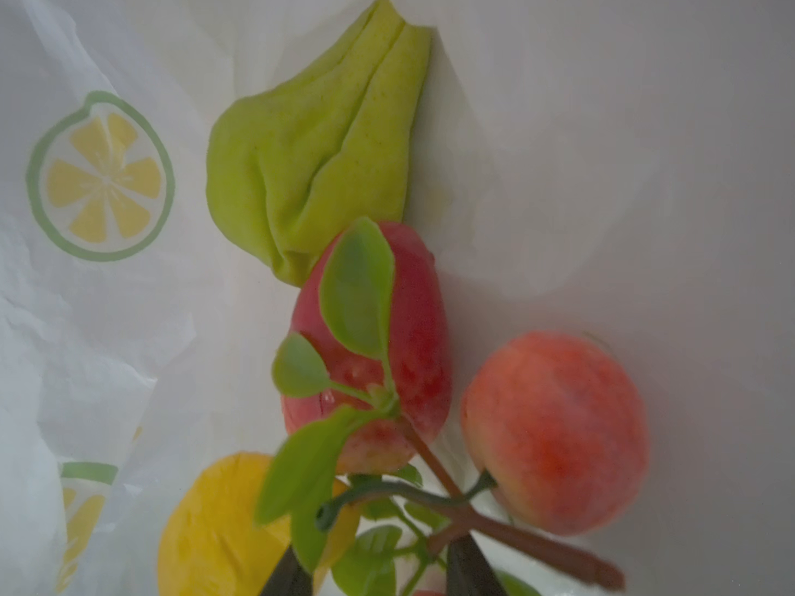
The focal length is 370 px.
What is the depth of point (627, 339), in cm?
8.2
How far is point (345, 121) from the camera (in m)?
0.111
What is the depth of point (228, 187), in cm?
11.8
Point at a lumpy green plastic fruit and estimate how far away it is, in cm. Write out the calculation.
Position in the image: (309, 145)
Edges: (221, 231), (421, 86)
Span in pixels = sqrt((421 - 221)**2 + (231 - 86)**2) = 247 px
Actual span ~ 7.7 cm
Depth = focal length * actual span / span in pixels = 370 * 7.7 / 247 = 11.5 cm
